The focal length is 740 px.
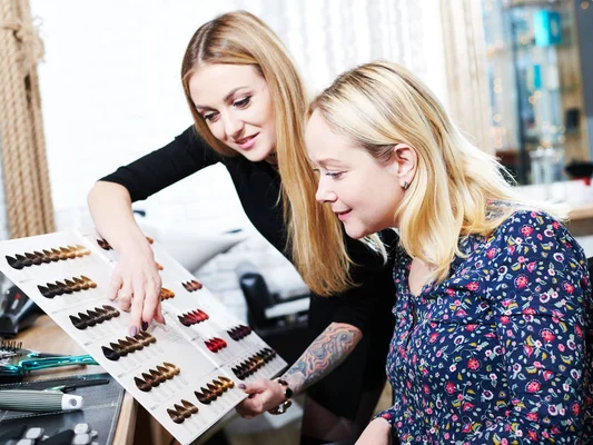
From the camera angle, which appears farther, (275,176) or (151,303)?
(275,176)

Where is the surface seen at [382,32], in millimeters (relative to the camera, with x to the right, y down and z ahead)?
(405, -896, 3491)

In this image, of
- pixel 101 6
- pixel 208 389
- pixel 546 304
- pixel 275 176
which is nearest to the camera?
pixel 546 304

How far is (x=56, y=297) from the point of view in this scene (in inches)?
45.5

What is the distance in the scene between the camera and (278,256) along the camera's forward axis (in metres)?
3.50

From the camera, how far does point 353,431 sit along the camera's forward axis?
1879 millimetres

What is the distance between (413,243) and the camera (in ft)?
4.12

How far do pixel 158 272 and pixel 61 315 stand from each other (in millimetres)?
310

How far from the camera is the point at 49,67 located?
10.6 feet

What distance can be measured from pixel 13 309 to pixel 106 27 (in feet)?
5.84

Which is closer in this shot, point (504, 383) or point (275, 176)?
point (504, 383)

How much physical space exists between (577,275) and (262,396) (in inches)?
24.0

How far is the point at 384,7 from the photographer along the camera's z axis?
11.5ft

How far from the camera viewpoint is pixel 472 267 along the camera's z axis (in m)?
1.16

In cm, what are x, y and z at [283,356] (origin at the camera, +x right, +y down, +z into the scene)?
(-6, 58, 318)

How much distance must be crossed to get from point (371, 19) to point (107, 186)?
2187mm

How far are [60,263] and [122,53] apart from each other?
88.2 inches

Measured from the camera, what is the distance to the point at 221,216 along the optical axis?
3.44 m

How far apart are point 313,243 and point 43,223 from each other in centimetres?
179

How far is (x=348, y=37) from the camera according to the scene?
3.47m

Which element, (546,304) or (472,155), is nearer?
(546,304)

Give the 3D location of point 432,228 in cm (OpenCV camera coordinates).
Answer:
(23, 1, 124)

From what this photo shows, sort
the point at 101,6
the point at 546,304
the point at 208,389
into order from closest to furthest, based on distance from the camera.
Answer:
the point at 546,304
the point at 208,389
the point at 101,6
